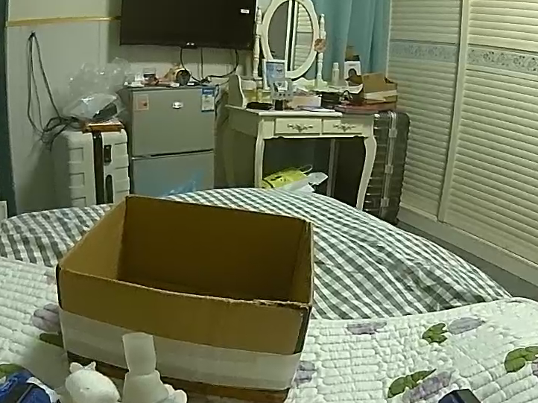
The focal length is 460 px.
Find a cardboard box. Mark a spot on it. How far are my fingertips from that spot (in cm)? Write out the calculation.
Where the fingertips would meet: at (248, 380), depth: about 12.9 cm
Cardboard box: at (218, 284), depth: about 54.3 cm
Ahead = object depth - fingertip depth = 54.3 - 12.9 = 41.4 cm
Right of the fingertips: about -3.1 cm
Down from the fingertips: about -0.1 cm
Total distance = sqrt(ahead^2 + right^2 + down^2) = sqrt(41.4^2 + (-3.1)^2 + (-0.1)^2) = 41.5 cm
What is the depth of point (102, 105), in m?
1.748
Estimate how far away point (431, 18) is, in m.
2.289
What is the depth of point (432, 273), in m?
0.577
